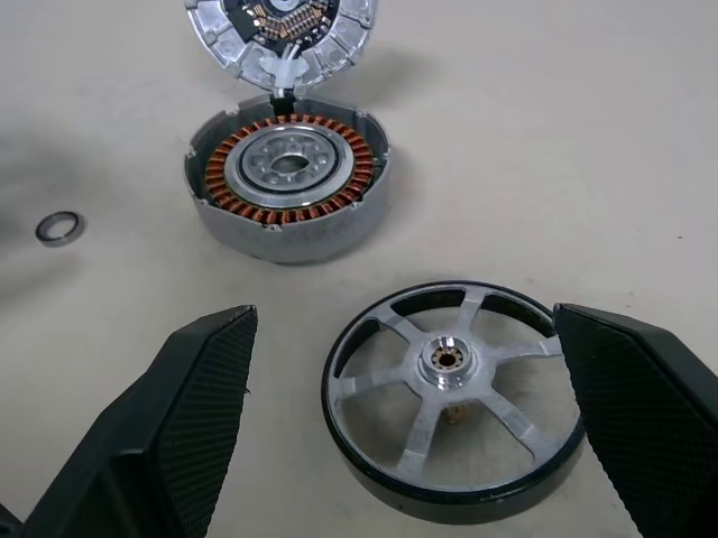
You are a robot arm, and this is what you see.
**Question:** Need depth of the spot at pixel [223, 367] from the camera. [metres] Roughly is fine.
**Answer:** The spot at pixel [223, 367] sits about 0.08 metres away.

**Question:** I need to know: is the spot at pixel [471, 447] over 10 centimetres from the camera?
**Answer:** Yes.

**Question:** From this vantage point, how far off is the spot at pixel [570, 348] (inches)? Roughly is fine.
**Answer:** Approximately 4 inches.

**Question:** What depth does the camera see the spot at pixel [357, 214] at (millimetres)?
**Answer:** Approximately 183 millimetres.

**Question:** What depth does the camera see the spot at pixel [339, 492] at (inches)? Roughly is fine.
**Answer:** Around 5 inches.

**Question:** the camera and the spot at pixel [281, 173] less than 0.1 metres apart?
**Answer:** No.

